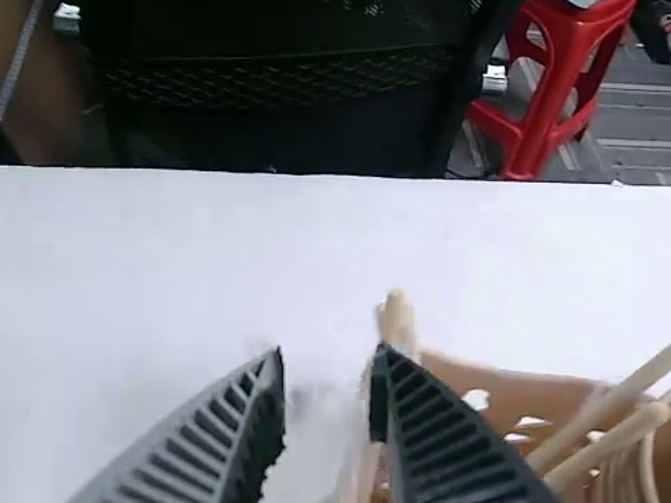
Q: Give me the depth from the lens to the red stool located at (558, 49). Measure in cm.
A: 128.2 centimetres.
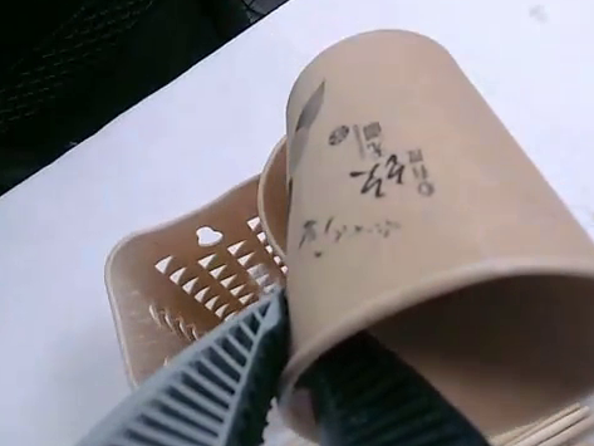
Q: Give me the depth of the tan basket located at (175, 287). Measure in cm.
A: 28.1 centimetres.
